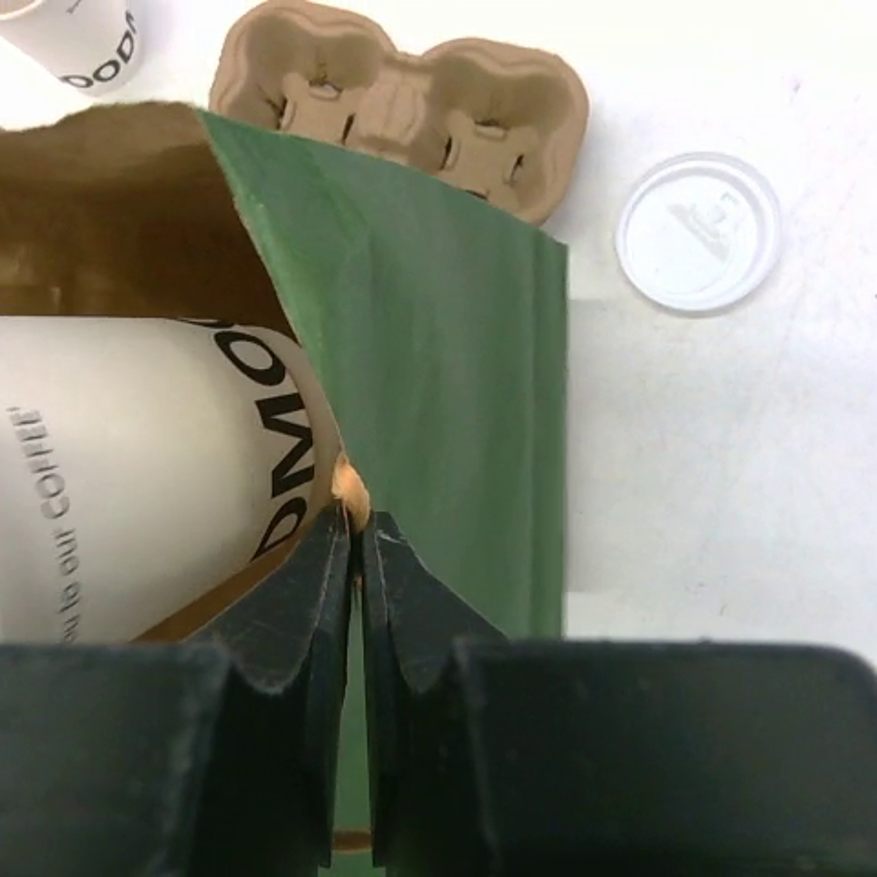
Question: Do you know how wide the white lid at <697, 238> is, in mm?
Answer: 92 mm

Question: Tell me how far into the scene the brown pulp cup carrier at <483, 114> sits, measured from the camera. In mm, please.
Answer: 433 mm

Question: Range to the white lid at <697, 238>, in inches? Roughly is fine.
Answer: 17 in

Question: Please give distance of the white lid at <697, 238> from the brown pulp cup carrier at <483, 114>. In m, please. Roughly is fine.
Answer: 0.15 m

